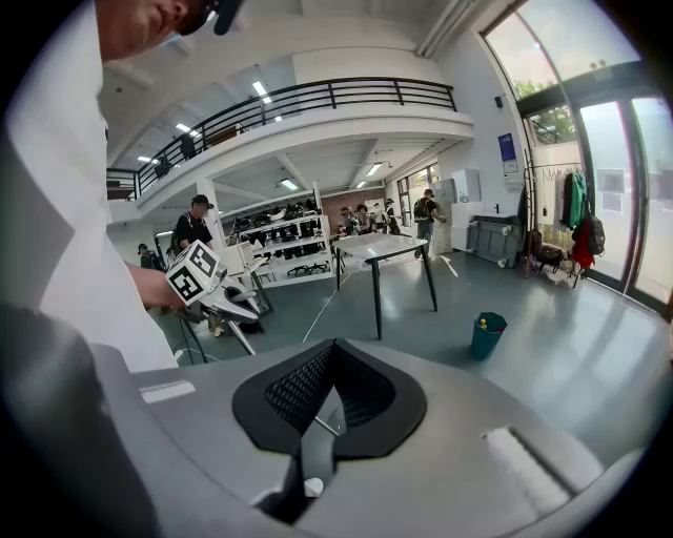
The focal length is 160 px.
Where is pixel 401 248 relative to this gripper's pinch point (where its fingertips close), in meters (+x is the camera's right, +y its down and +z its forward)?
(0.514, -0.177, 1.093)

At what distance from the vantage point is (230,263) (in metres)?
1.381

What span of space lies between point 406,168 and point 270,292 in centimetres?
511.3

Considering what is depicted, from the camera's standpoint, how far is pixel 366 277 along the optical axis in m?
2.553

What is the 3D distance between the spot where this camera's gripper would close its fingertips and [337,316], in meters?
1.672

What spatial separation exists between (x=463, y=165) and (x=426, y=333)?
11.922ft

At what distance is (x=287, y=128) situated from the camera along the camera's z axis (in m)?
1.998

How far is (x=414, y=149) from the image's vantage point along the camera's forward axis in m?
3.443

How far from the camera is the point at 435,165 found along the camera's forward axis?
143.03 inches

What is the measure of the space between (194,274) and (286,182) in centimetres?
430.9

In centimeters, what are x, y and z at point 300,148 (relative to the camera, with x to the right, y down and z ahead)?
(-60.9, -193.8, 229.6)

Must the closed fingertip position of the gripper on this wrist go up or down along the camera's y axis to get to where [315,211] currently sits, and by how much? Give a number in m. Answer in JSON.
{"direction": "up", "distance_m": 0.926}

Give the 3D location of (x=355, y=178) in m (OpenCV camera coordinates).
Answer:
(0.595, -2.655, 4.542)

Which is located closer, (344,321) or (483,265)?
(344,321)

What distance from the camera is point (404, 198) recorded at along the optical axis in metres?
4.643

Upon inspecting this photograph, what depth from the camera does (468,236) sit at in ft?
8.405

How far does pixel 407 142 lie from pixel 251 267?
4.124 m

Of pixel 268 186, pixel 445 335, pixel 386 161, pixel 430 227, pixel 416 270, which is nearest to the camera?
pixel 445 335

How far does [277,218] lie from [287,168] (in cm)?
158.3

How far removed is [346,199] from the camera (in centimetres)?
492.9

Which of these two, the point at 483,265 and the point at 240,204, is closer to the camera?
the point at 483,265

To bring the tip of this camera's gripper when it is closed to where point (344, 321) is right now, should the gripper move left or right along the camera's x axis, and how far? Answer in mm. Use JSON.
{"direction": "right", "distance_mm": 87}

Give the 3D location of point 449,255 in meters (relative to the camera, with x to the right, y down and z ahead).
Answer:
(2.221, -0.165, 2.757)

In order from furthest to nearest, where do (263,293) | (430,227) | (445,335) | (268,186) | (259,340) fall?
(268,186) → (430,227) → (263,293) → (259,340) → (445,335)

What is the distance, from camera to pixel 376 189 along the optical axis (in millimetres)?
4823

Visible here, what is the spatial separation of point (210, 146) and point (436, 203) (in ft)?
16.796

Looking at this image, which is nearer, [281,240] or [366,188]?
[281,240]
